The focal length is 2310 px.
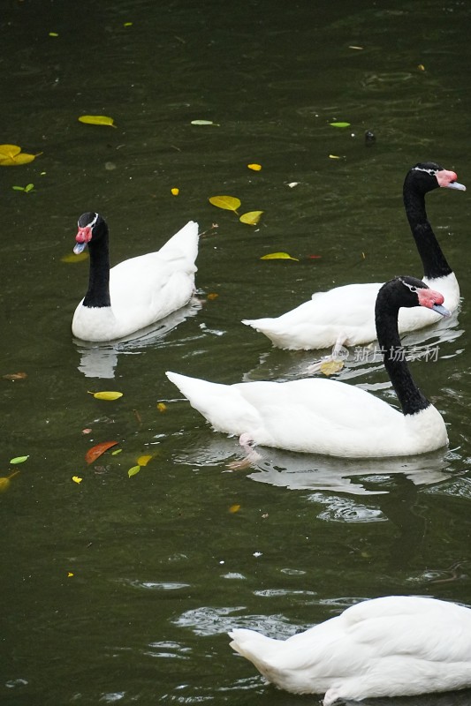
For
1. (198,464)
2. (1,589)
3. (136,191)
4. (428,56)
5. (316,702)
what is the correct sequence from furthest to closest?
(428,56) > (136,191) > (198,464) > (1,589) > (316,702)

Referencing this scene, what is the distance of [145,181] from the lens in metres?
22.3

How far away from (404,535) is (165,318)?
6136 millimetres

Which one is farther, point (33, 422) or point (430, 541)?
point (33, 422)

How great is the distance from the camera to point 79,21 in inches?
1186

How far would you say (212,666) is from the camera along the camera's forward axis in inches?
415

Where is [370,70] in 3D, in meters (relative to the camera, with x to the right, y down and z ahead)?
(1.53, -3.20, 26.08)

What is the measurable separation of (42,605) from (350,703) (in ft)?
7.35

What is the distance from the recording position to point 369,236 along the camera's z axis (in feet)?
64.6

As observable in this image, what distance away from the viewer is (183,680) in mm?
10391

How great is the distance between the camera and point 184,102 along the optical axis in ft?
83.2

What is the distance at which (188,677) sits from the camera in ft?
34.2

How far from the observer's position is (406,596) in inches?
427

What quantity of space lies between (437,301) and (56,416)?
269 cm

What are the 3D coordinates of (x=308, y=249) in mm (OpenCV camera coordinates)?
(618, -874, 19437)

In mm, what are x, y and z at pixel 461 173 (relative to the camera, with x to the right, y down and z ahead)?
(2072, -1647, 21141)

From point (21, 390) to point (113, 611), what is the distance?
488 centimetres

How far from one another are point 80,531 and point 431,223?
7.82m

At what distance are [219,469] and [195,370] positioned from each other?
2.41 metres

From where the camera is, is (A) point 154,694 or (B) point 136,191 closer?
(A) point 154,694

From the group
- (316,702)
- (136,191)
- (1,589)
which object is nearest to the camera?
(316,702)

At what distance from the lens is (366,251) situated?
63.2 ft

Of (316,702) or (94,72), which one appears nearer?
(316,702)
